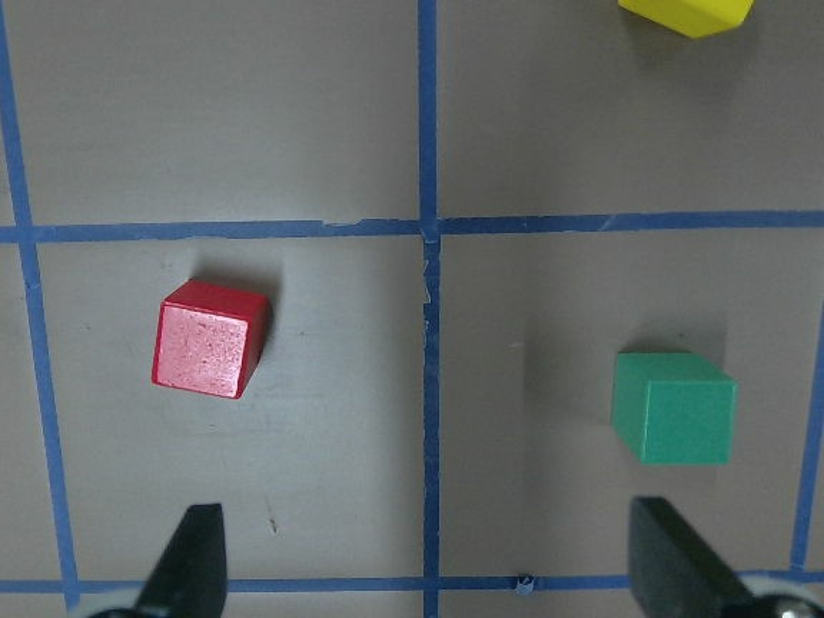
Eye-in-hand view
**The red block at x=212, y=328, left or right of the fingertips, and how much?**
Left 97 millimeters

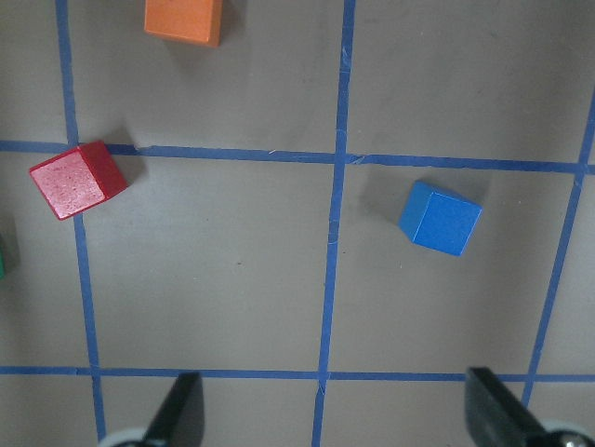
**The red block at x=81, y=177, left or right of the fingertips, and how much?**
Left 192 millimeters

